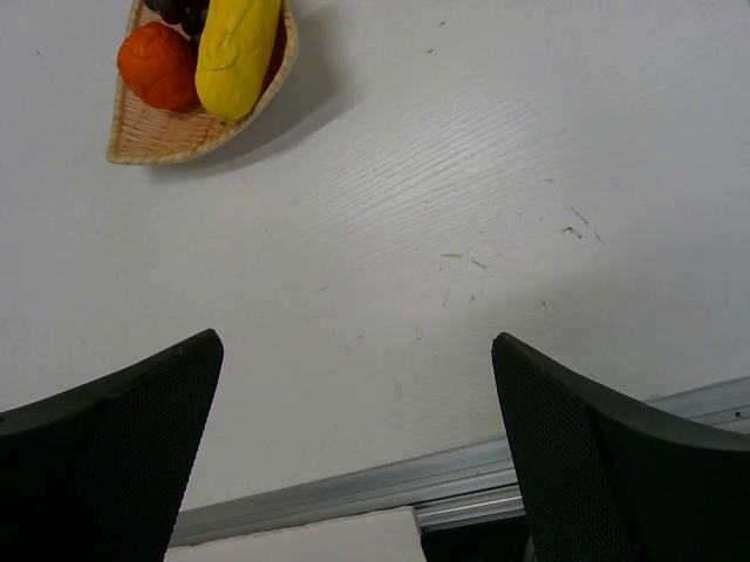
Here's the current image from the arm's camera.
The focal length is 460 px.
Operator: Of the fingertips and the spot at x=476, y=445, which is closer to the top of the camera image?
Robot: The fingertips are closer to the top edge than the spot at x=476, y=445.
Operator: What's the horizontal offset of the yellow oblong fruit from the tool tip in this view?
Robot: From here, 9.2 cm to the left.
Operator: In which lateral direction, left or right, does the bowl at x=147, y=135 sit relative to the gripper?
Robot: Confirmed: left.
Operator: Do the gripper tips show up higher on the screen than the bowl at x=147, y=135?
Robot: No.
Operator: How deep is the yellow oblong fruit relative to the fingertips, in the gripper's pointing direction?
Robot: 25.6 cm.
